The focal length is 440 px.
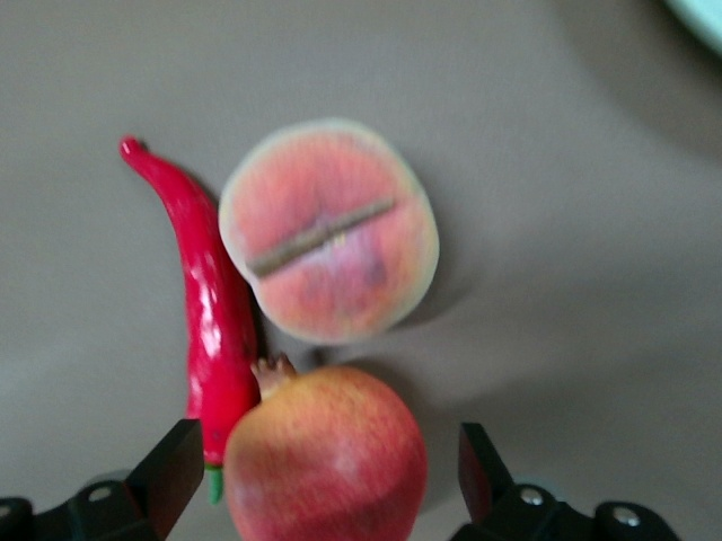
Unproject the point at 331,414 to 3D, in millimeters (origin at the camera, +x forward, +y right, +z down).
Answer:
(159, -12, 52)

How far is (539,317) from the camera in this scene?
7.64 inches

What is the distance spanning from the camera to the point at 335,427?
0.157 meters

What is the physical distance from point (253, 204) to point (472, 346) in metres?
0.115

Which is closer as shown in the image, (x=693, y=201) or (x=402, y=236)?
(x=402, y=236)

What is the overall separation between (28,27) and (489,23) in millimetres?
236

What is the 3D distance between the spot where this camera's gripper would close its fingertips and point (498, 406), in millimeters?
79

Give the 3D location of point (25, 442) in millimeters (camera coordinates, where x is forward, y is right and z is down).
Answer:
(237, -185, 93)

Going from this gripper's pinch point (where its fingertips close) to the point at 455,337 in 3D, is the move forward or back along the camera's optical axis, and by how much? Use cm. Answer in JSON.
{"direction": "forward", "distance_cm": 3.6}

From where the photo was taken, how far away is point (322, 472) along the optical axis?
150 mm

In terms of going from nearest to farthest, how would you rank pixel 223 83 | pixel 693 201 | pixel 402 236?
pixel 402 236 → pixel 693 201 → pixel 223 83

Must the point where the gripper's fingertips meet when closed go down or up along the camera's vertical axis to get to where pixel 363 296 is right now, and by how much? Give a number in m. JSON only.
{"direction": "up", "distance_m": 0.051}

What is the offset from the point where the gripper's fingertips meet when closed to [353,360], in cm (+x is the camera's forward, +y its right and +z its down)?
(4.4, 0.6, -1.8)

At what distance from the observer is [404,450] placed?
6.35 inches

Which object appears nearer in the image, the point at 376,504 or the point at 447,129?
the point at 376,504

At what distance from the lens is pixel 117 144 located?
223 mm

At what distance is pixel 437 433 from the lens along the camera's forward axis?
0.663 ft

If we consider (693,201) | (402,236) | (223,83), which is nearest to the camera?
(402,236)

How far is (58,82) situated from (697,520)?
37.0 cm

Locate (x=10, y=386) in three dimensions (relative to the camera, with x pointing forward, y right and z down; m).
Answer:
(0.237, -0.194, 0.062)

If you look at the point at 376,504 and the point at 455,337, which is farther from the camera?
the point at 455,337

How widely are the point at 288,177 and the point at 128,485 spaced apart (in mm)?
101

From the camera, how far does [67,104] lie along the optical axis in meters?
0.227

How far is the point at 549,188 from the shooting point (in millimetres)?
191

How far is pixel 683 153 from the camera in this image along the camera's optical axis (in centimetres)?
18.2

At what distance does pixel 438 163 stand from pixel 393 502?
0.140 meters
